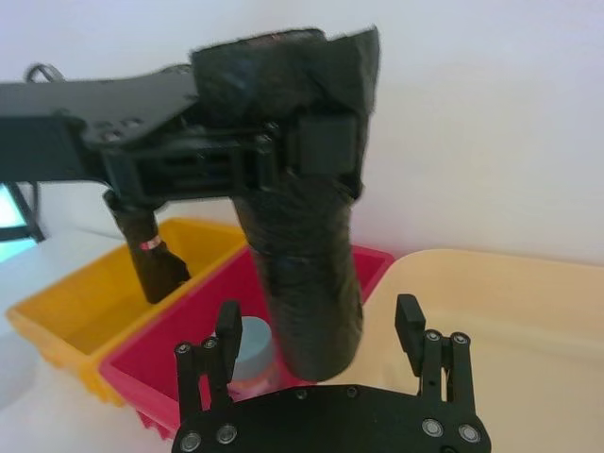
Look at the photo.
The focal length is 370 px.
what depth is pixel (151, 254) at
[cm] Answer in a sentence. The distance from the camera to pixel (151, 254) is 45.6 cm.
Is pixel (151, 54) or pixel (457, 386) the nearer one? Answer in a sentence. Between pixel (151, 54) and pixel (457, 386), the lens is nearest to pixel (457, 386).
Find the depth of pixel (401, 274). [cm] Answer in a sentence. The distance from the camera to pixel (401, 274) is 36.9 cm.
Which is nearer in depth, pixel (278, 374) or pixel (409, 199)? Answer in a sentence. Comparing how far pixel (278, 374) and pixel (409, 199) are from the camera, the nearer is pixel (278, 374).
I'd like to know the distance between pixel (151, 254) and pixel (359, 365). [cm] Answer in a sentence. The Euclidean distance from pixel (151, 254) to pixel (359, 365) measures 28.8 cm.
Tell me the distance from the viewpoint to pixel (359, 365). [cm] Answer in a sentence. The camera sees pixel (359, 365) at a depth of 30.7 cm.
